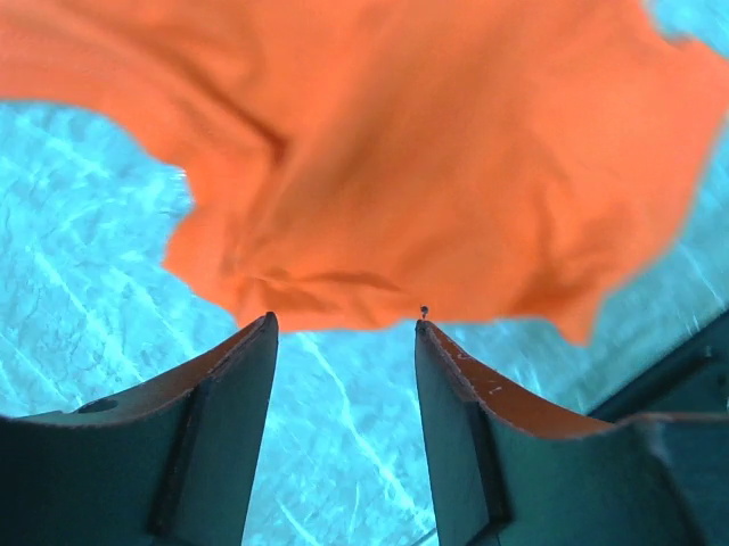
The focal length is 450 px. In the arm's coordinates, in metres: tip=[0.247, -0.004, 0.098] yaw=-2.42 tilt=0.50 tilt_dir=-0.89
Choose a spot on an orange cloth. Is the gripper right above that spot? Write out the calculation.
Orange cloth: at (480, 159)
Spot straight below the gripper: (350, 243)
Offset right in the picture ≈ 0.065 m
Offset up in the picture ≈ 0.044 m
Picture right, in the arm's axes = (cos(yaw), sin(yaw)) = (cos(-2.42), sin(-2.42)) = (-0.751, -0.661)
Picture up, in the arm's axes = (-sin(yaw), cos(yaw)) = (0.661, -0.751)
Move = offset right × picture right + offset up × picture up = 0.065 × (-0.751, -0.661) + 0.044 × (0.661, -0.751) = (-0.020, -0.076) m
New position = tip + move = (0.247, -0.004) + (-0.020, -0.076) = (0.227, -0.080) m
Length of the move = √((-0.020)² + (-0.076)²) = 0.079 m
Lined up (within 0.02 m)? 0.079 ≥ 0.02, so no
